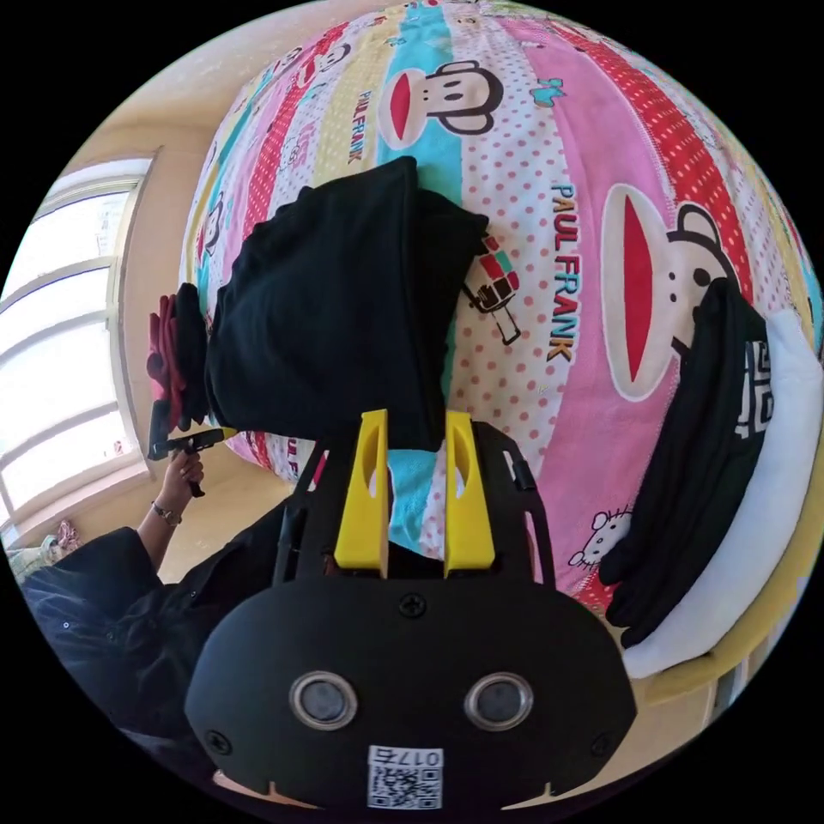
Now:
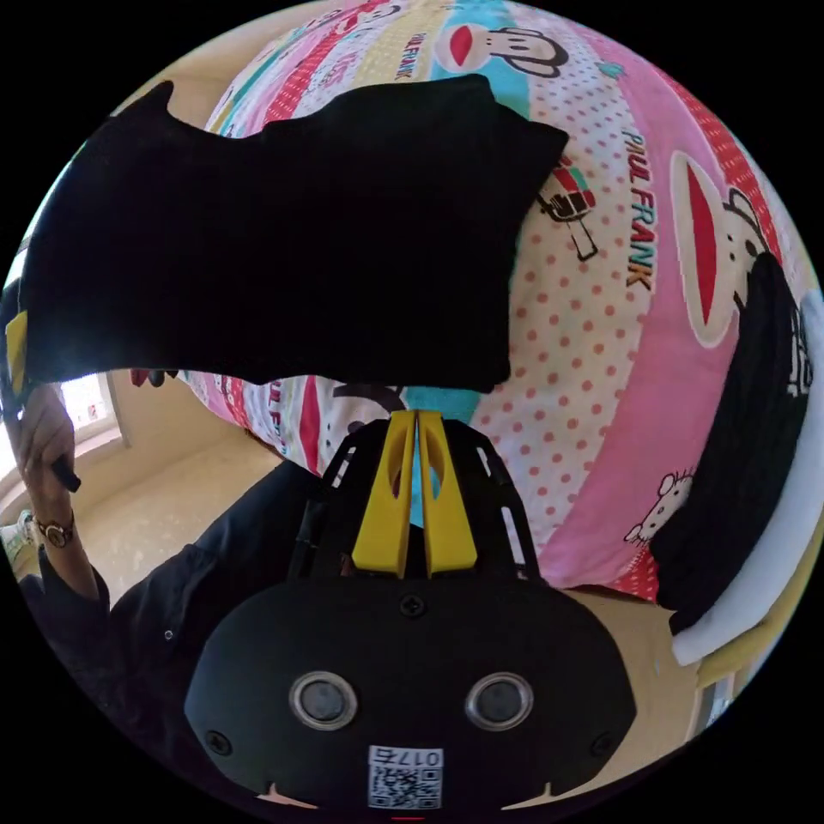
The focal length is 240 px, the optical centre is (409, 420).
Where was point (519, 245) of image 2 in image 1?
[453, 340]
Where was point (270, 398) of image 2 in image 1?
[288, 452]
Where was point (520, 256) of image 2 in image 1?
[455, 348]
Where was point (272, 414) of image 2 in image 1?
[291, 463]
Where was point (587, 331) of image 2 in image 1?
[513, 403]
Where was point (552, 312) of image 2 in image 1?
[484, 391]
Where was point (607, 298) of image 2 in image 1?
[529, 374]
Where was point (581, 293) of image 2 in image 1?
[507, 373]
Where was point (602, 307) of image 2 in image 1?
[525, 383]
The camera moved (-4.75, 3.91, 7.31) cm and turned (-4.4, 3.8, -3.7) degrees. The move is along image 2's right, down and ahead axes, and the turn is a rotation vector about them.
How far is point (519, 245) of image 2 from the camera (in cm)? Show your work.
Same point in image 1: (453, 340)
Lens distortion: too large to triangulate
Depth ≈ 14.1 cm
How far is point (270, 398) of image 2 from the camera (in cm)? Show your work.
Same point in image 1: (288, 452)
Lens distortion: too large to triangulate
Depth ≈ 28.1 cm
